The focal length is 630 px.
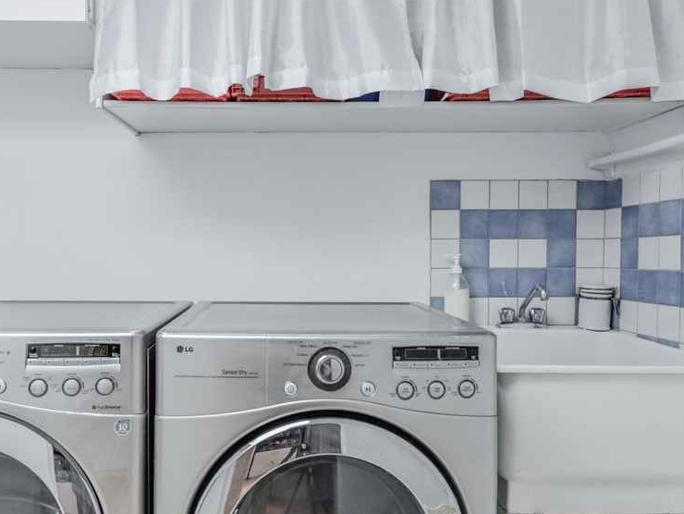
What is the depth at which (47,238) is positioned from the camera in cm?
212

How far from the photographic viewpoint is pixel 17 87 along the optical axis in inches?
82.8

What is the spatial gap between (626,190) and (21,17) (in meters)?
1.96

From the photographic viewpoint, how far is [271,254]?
2.21 meters

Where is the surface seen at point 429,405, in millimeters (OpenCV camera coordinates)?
(188, 327, 1401)

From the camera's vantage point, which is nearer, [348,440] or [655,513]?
[348,440]

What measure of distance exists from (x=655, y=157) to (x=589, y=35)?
48 centimetres

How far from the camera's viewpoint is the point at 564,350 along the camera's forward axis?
2205mm

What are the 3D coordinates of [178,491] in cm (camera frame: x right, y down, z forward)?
(-36, 51, 132)

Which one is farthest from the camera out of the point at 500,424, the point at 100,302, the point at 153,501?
the point at 100,302

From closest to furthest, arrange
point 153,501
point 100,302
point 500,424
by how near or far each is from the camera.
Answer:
1. point 153,501
2. point 500,424
3. point 100,302

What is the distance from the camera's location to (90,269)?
213 cm

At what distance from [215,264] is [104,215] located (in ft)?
1.41

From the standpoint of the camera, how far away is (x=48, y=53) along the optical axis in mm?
1932

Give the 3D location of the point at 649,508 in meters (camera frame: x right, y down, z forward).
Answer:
(0.78, 0.65, 1.70)

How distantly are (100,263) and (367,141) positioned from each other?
104 centimetres

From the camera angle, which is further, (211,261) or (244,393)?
(211,261)

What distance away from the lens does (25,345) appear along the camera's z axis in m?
1.29

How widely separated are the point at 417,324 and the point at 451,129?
890 millimetres

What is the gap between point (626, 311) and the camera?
7.24ft

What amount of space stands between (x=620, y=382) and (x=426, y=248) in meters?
0.82

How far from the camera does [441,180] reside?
228cm

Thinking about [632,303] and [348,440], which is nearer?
[348,440]
